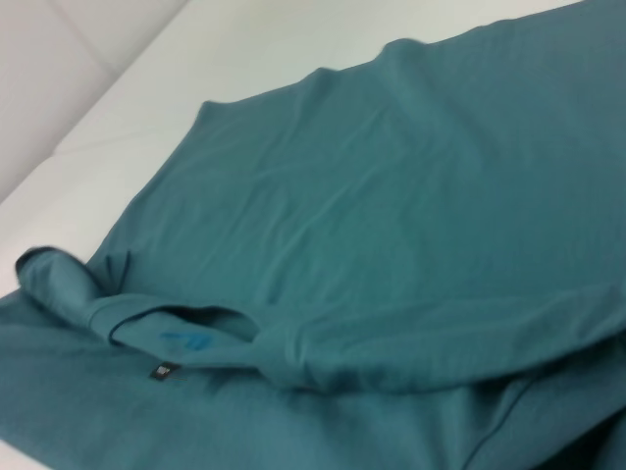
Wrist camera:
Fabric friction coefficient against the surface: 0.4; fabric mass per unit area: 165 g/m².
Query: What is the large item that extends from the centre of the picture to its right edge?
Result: A teal garment
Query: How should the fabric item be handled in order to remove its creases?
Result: Grip its edges and smooth it flat
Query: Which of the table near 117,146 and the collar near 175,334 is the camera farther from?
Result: The table.
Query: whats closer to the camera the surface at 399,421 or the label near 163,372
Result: The surface at 399,421.
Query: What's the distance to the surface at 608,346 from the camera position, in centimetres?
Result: 26.7 centimetres.
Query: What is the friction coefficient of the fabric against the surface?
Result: The friction coefficient of the fabric against the surface is 0.4.
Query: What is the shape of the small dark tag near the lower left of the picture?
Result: The small dark tag is roughly rectangular.
